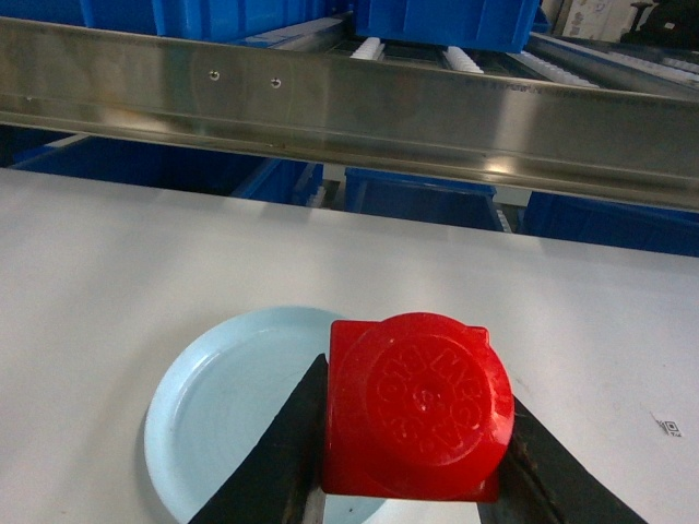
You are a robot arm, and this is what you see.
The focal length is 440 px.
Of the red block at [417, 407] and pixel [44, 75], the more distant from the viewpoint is pixel [44, 75].
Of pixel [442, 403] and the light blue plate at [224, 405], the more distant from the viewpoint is the light blue plate at [224, 405].
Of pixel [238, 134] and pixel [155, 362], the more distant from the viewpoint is pixel [238, 134].
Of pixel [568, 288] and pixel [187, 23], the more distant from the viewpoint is pixel [568, 288].
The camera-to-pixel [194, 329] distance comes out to 37.1 cm.
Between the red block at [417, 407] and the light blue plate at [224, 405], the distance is 28.2 cm.
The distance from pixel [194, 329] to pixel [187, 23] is 27.2 cm.
